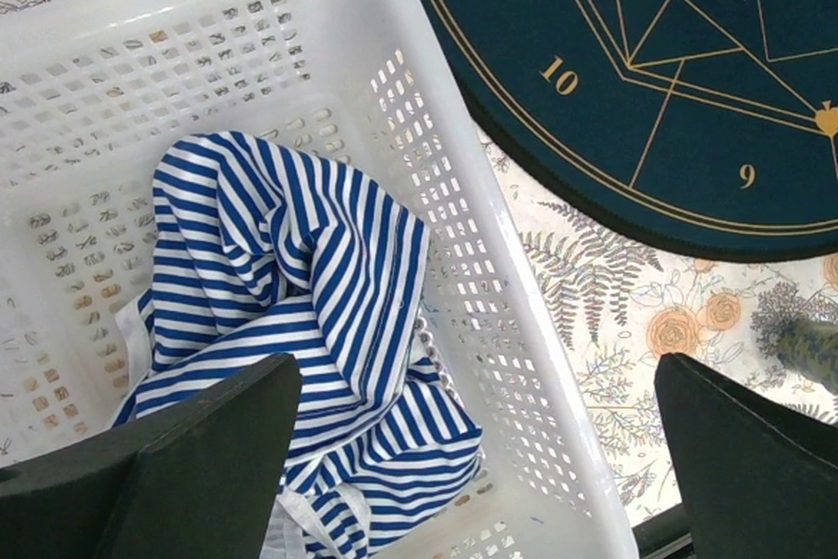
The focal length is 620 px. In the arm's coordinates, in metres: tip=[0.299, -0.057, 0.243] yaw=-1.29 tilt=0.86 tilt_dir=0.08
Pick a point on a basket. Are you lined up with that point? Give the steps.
Basket: at (270, 45)
Spot straight below the gripper: (406, 306)
Error right in the picture ≈ -0.067 m
Error up in the picture ≈ 0.126 m
Picture right, in the arm's axes = (cos(yaw), sin(yaw)) = (cos(-1.29), sin(-1.29)) = (0.277, -0.961)
Picture up, in the arm's axes = (-sin(yaw), cos(yaw)) = (0.961, 0.277)
Move = error right · picture right + error up · picture up = -0.067 · (0.277, -0.961) + 0.126 · (0.961, 0.277) = (0.103, 0.099) m
Goal = tip + move = (0.299, -0.057) + (0.103, 0.099) = (0.402, 0.042) m
Length of the move = √(0.103² + 0.099²) = 0.143 m
Lined up (within 0.02 m)? 0.143 ≥ 0.02, so no
